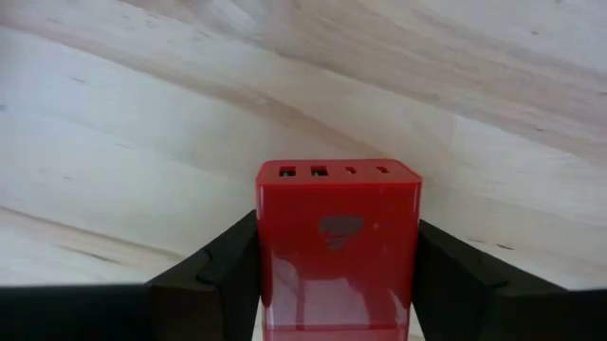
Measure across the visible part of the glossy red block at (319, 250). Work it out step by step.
Physical size ≈ 4.2 cm
Opposite edges: (261, 250), (414, 250)
Size in pixels = 414 − 261 = 153 px
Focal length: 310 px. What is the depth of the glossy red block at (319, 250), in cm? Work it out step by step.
Depth = focal length × physical size / size in pixels = 310 × 4.2 / 153 = 8.5 cm
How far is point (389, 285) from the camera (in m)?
0.086
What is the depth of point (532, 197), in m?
0.110
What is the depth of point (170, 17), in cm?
9.1
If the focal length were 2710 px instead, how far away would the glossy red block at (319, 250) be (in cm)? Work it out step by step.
Depth = focal length × physical size / size in pixels = 2710 × 4.2 / 153 = 74.4 cm
